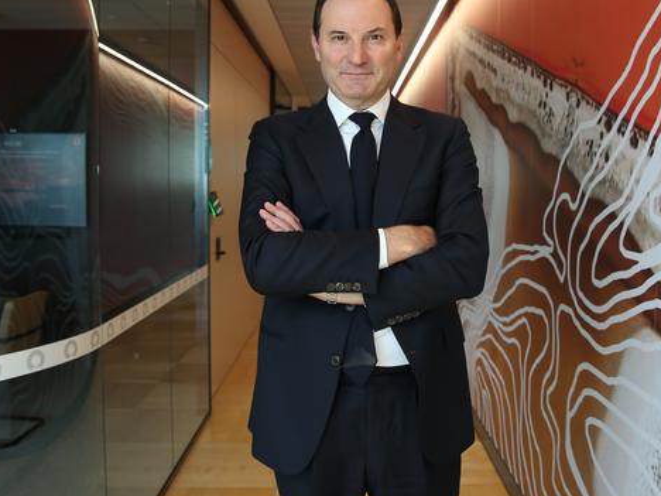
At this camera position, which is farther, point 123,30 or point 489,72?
point 489,72

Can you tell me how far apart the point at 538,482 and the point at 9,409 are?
7.33 ft

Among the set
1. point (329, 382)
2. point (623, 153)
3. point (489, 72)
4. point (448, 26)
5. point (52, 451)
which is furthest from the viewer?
point (448, 26)

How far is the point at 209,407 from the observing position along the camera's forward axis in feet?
15.5

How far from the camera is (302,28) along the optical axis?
6.23 metres

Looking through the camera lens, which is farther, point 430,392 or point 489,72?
point 489,72

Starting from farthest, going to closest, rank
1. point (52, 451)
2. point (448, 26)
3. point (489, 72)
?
point (448, 26), point (489, 72), point (52, 451)

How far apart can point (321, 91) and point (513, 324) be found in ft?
25.2

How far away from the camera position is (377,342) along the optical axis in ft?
5.03

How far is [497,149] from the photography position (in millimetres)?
3662

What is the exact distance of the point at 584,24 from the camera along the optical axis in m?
2.40

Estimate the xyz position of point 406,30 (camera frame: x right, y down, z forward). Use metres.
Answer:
(0.71, -2.05, 5.99)

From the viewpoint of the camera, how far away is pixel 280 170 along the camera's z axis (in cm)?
162

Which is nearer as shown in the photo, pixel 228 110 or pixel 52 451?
pixel 52 451

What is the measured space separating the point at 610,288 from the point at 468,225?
2.73 ft

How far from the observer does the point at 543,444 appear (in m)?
2.90

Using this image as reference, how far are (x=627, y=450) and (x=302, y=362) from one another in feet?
3.85

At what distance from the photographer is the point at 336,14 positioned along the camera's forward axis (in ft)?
4.93

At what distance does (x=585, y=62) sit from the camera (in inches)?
93.9

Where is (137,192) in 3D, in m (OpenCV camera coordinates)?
(-0.89, -0.26, 2.98)

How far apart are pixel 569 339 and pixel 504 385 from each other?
116 cm

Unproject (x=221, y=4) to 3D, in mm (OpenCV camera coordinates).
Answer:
(-894, -1985, 5171)

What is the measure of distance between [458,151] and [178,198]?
2.44 meters
